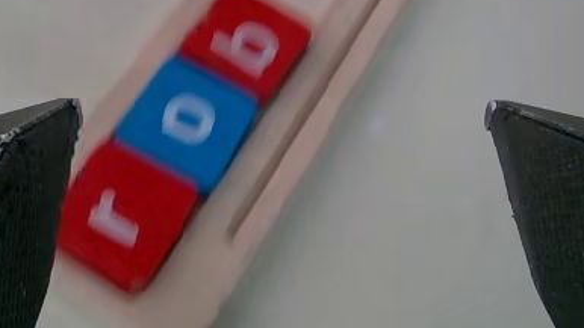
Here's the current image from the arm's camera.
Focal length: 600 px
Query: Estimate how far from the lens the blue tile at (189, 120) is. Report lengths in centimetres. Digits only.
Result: 16.4
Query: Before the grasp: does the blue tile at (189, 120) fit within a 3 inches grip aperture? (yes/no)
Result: yes
